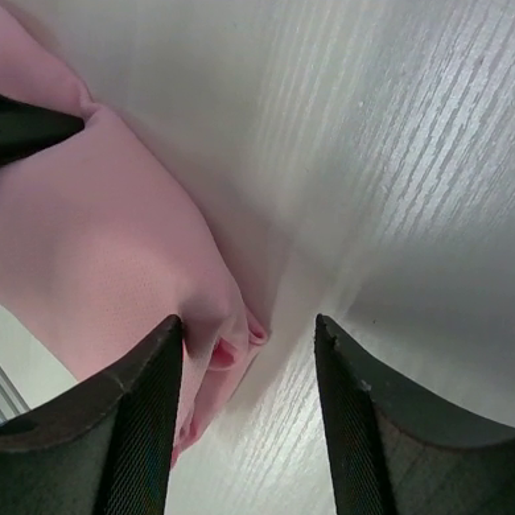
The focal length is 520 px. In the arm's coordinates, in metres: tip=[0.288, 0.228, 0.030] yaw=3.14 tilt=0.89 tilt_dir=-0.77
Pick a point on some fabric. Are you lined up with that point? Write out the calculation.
Fabric: pixel (81, 235)
Where the gripper would land if lowered vertically: (295, 305)
Offset right in the image ~ -0.058 m
Offset up in the image ~ 0.021 m
Image right, in the arm's axes = (cos(yaw), sin(yaw)) = (cos(3.14), sin(3.14)) = (-1.000, 0.002)
Image up, in the arm's axes = (-sin(yaw), cos(yaw)) = (-0.002, -1.000)
Move = offset right * image right + offset up * image up = -0.058 * (-1.000, 0.002) + 0.021 * (-0.002, -1.000) = (0.058, -0.021) m
Target = tip + move = (0.288, 0.228) + (0.058, -0.021) = (0.346, 0.207) m
Length of the move = sqrt(0.058**2 + (-0.021)**2) = 0.062 m
Lined up (within 0.02 m)? 0.062 >= 0.02, so no
